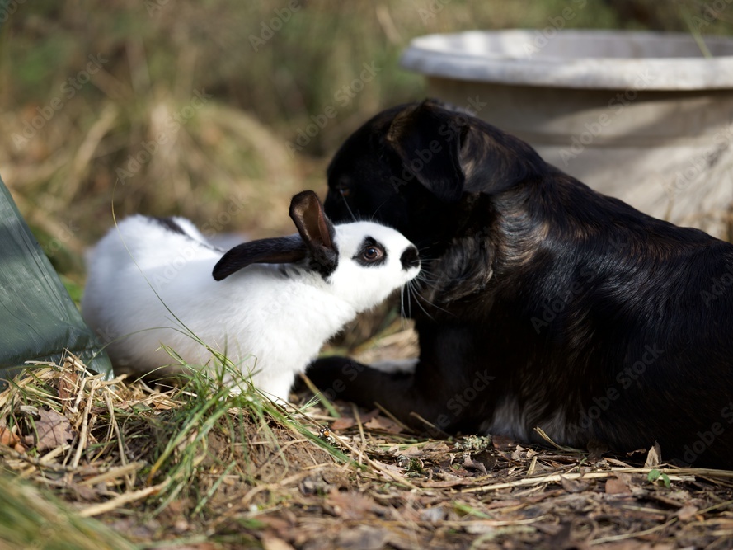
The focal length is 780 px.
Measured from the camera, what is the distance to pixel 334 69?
28.2 feet

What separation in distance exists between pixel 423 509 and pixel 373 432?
890 millimetres

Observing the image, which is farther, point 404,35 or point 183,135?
point 404,35

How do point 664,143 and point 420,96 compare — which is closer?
point 664,143

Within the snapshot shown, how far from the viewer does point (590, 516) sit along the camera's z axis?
2425 mm

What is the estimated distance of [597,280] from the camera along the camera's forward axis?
2.97 metres

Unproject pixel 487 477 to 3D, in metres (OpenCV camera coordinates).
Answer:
(0.43, 0.72, 2.75)

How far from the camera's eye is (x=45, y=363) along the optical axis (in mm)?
2838

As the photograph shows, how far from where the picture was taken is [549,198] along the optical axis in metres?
3.16

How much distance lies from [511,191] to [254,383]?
4.18ft

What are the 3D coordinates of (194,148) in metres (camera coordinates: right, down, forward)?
(-1.52, -1.12, 6.95)

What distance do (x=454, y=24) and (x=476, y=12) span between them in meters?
0.31

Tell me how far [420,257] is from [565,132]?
65.1 inches

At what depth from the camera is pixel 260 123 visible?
8.64 meters

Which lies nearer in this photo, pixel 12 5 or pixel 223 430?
pixel 223 430

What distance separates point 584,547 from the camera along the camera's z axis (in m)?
2.23

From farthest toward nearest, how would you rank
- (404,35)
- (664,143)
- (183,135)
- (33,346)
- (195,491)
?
(404,35) → (183,135) → (664,143) → (33,346) → (195,491)

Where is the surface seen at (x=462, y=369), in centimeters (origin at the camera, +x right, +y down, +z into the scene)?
(40, 39, 325)

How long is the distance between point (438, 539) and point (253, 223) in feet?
15.8

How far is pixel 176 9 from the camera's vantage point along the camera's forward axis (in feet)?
24.6

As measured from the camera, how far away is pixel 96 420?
2.71 metres

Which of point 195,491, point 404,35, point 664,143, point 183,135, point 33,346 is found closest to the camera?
point 195,491

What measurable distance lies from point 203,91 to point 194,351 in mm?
5246
